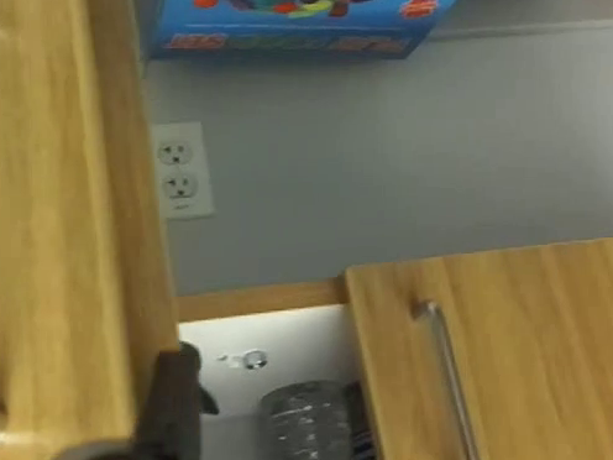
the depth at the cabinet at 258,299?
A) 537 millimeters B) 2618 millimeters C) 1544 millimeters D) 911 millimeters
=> A
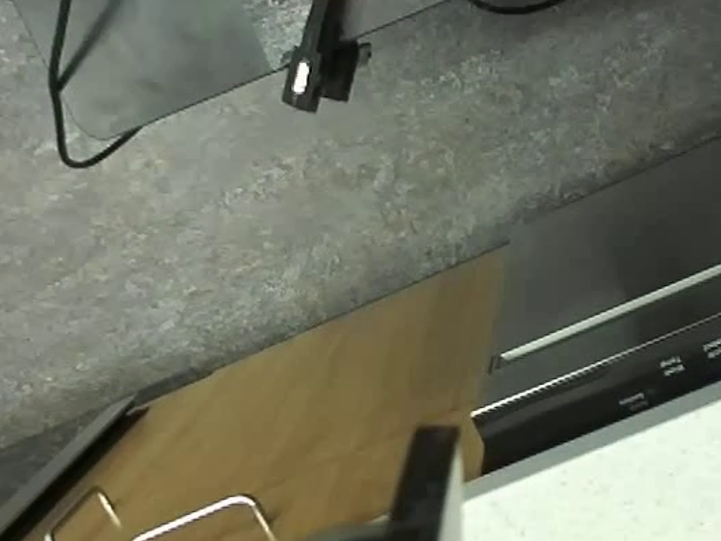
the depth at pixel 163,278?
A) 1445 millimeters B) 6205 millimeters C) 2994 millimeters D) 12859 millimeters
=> A
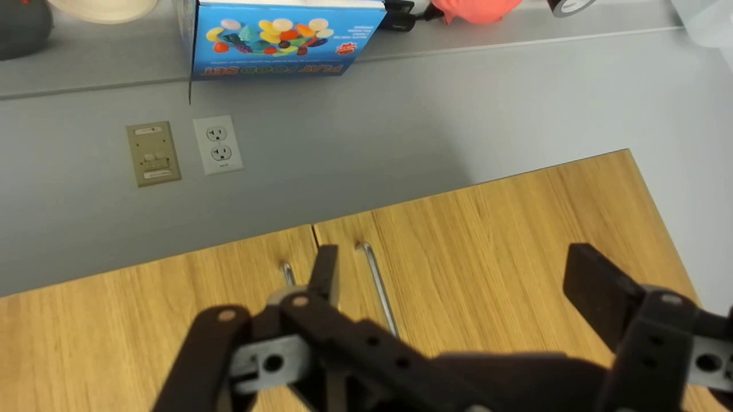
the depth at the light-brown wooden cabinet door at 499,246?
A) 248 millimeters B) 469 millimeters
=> B
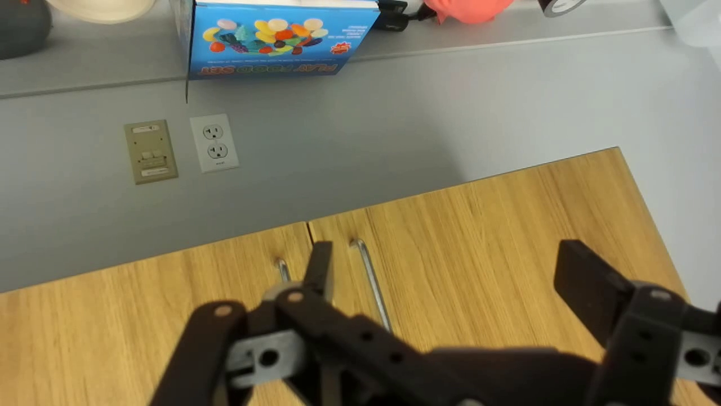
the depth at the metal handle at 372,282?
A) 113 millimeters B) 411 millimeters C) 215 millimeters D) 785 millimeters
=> B
